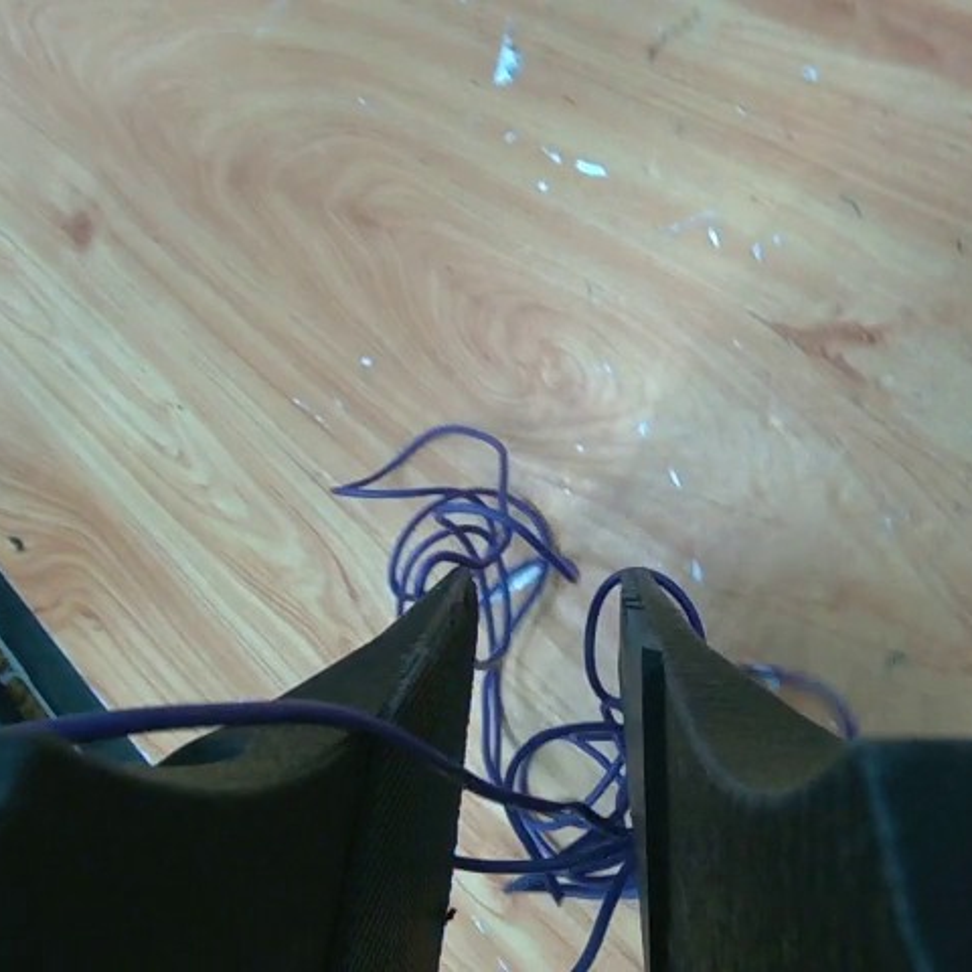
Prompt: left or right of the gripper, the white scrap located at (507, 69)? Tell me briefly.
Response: Looks like left.

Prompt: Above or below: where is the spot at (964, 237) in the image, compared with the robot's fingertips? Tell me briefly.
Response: The spot at (964, 237) appears above the robot's fingertips in the image.

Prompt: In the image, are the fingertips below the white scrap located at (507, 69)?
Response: Yes.

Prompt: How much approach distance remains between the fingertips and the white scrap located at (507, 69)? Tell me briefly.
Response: Around 0.146 metres forward.

